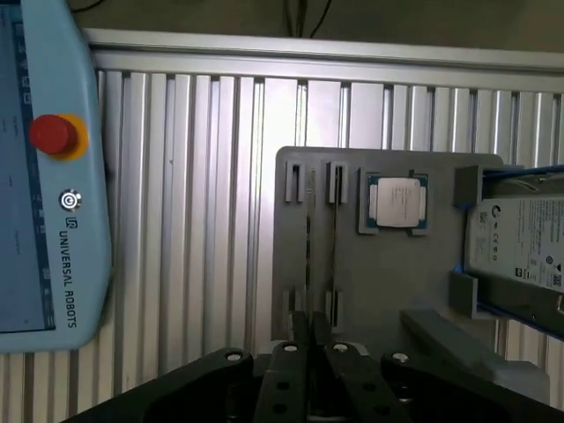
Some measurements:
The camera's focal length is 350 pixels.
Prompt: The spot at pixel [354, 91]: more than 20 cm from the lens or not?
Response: yes

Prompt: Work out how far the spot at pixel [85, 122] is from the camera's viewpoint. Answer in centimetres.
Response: 27.0 cm

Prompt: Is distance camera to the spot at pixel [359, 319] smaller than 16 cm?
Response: no

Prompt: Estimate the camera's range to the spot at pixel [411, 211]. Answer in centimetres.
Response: 29.9 cm

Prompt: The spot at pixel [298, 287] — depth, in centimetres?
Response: 31.0 cm

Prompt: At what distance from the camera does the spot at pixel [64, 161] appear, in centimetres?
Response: 27.0 cm

